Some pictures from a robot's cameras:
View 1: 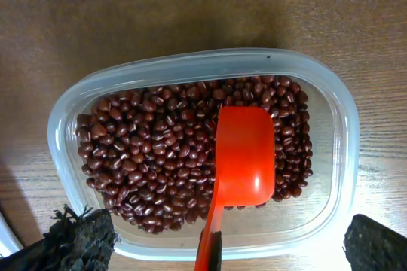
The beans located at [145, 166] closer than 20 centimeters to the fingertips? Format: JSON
{"estimate": true}
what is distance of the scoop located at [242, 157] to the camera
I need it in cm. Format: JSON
{"estimate_cm": 12.4}
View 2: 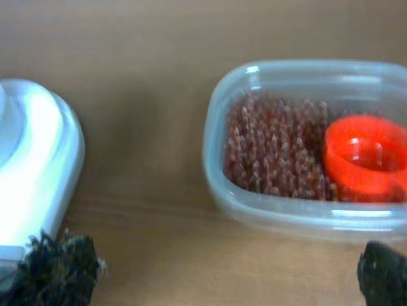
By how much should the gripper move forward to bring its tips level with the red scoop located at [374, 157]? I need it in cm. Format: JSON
{"estimate_cm": 11.4}
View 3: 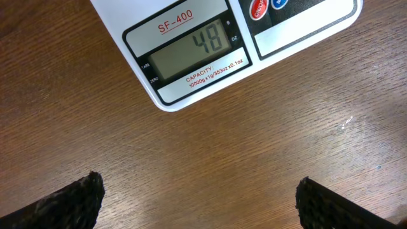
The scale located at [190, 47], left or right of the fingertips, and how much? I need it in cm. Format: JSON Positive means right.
{"right_cm": -0.9}
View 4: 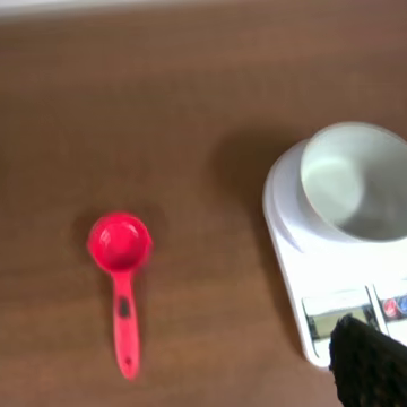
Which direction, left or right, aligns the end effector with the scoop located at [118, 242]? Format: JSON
{"estimate": "left"}
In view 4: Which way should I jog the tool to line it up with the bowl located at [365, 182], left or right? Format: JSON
{"estimate": "right"}
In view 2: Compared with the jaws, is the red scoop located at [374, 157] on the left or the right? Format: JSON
{"estimate": "right"}
